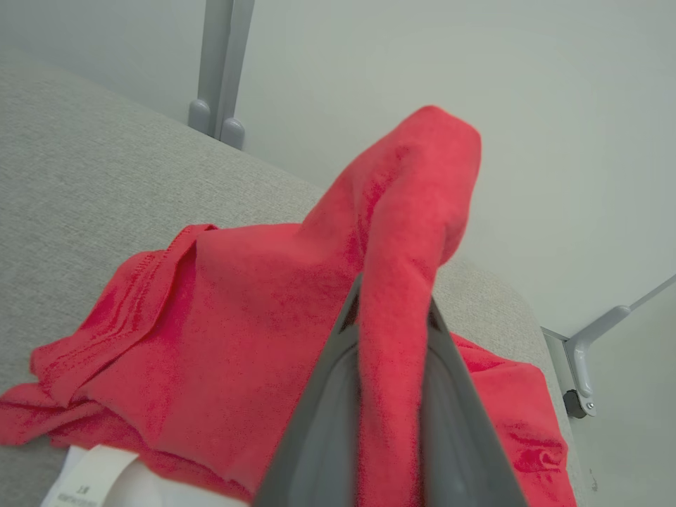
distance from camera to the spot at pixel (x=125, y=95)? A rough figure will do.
71 centimetres
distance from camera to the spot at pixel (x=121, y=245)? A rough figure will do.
25 centimetres
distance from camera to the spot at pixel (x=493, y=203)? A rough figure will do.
65 centimetres
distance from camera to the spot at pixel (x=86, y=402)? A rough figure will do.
16 centimetres
